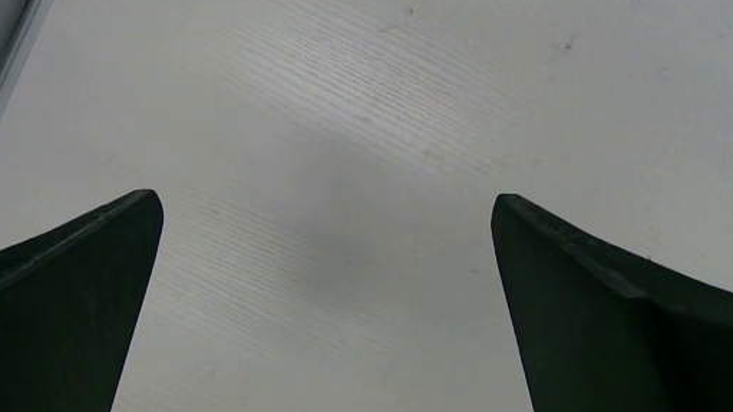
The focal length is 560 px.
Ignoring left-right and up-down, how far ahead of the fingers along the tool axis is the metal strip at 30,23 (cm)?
about 17.8 centimetres
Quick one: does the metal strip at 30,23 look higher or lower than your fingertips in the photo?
higher
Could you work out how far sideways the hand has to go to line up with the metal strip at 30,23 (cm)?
18.2 centimetres left
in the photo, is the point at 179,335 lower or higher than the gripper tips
lower
